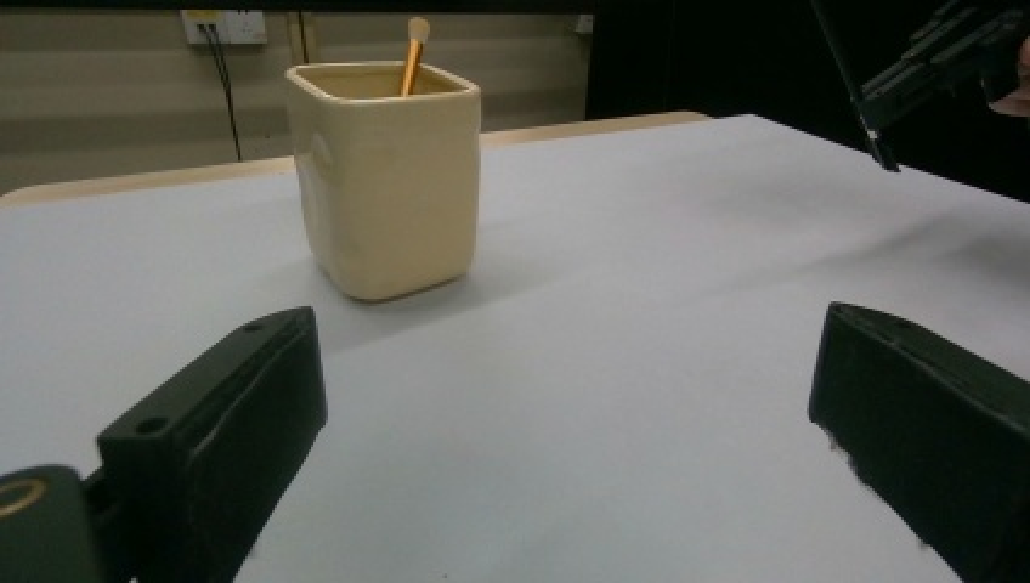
### Estimate the cup at (387,176)'s real width, not how big it looks in the image.
approximately 9.5 cm

### Next: overall length of the cup at (387,176).
approximately 13.7 cm

### From this vantage point, how far off is the cup at (387,176)?
approximately 25.0 cm

